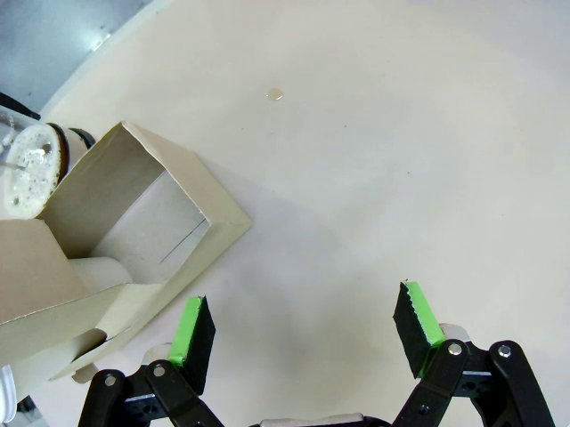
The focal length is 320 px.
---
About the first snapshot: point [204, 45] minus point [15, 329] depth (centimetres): 16.0
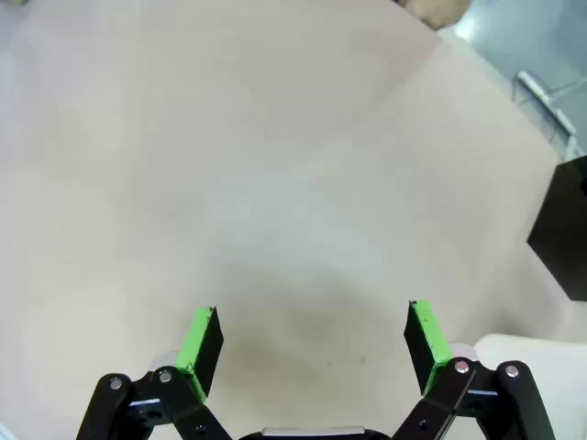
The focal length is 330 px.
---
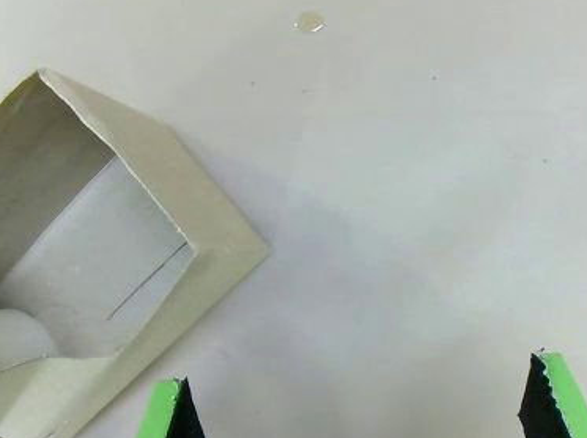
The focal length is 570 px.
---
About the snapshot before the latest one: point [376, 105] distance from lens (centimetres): 27.1
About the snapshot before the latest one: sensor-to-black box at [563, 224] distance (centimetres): 23.9
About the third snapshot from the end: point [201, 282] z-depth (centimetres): 24.7
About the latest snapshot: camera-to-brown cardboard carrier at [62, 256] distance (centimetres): 26.5
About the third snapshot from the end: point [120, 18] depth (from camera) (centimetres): 132.0
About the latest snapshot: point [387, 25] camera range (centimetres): 24.2
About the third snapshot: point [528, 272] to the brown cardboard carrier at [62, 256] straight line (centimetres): 21.5
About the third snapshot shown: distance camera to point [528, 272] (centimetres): 22.2
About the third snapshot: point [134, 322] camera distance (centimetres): 25.4
